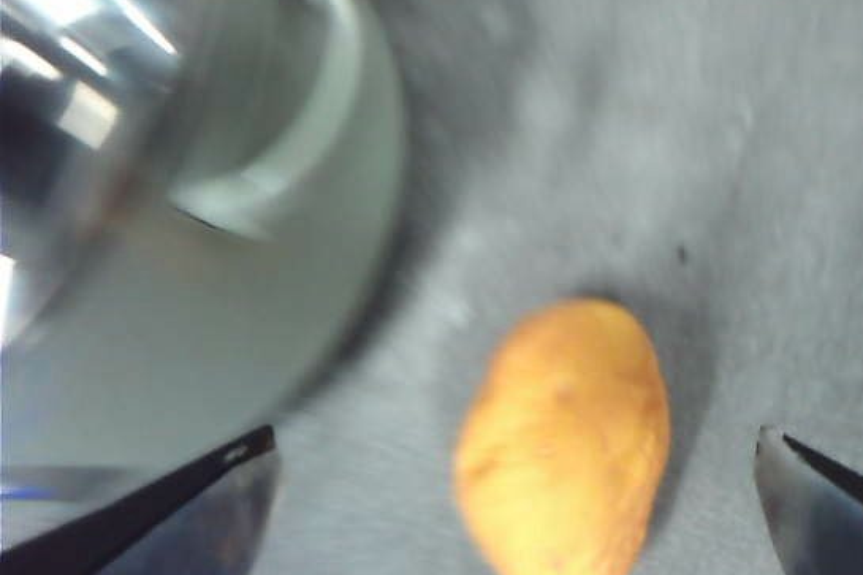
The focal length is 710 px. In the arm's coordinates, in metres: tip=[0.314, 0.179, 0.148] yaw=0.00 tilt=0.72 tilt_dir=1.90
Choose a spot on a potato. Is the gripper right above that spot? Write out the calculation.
Potato: pixel (561, 450)
Where the gripper would land: (581, 471)
Error right in the picture ~ -0.005 m
Error up in the picture ~ 0.006 m
Picture right, in the arm's axes = (cos(yaw), sin(yaw)) = (cos(0.00), sin(0.00)) = (1.000, 0.000)
Picture up, in the arm's axes = (-sin(yaw), cos(yaw)) = (0.000, 1.000)
Move = error right * picture right + error up * picture up = -0.005 * (1.000, 0.000) + 0.006 * (0.000, 1.000) = (-0.005, 0.006) m
Target = tip + move = (0.314, 0.179) + (-0.005, 0.006) = (0.309, 0.185) m
Length of the move = sqrt((-0.005)**2 + 0.006**2) = 0.008 m
Lined up (within 0.02 m)? 0.008 < 0.02, so yes
